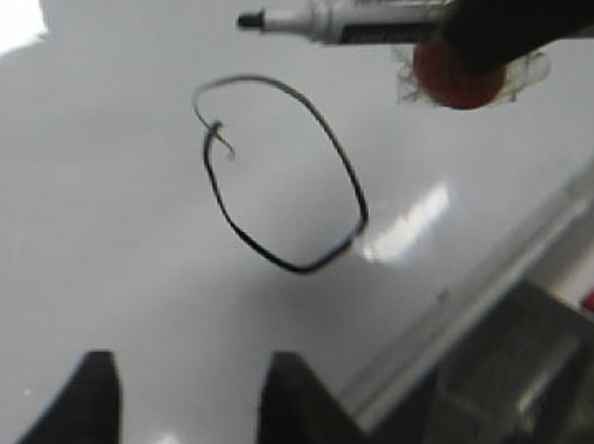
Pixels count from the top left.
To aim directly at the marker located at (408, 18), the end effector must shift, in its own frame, up.
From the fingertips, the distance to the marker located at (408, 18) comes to 15 centimeters.
